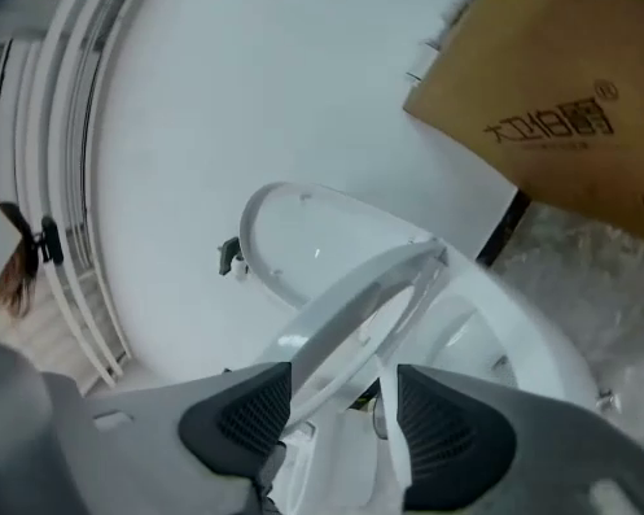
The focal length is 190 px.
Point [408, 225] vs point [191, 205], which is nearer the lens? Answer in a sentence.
In the depth comparison of point [408, 225] and point [191, 205], the closer one is point [408, 225].
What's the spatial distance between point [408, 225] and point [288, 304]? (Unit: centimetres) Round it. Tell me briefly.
The estimated distance from point [288, 304] to point [408, 225] is 42 centimeters.
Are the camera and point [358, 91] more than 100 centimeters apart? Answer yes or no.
no
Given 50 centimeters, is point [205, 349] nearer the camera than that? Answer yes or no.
no
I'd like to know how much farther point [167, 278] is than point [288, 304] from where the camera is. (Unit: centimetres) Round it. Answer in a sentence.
Subtracting the depth of point [288, 304] from that of point [167, 278] gives 43 centimeters.
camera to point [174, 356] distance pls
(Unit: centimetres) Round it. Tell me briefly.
The camera's distance to point [174, 356] comes out to 137 centimeters.
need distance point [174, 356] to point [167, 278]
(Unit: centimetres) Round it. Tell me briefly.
The distance separating point [174, 356] and point [167, 278] is roughly 85 centimeters.
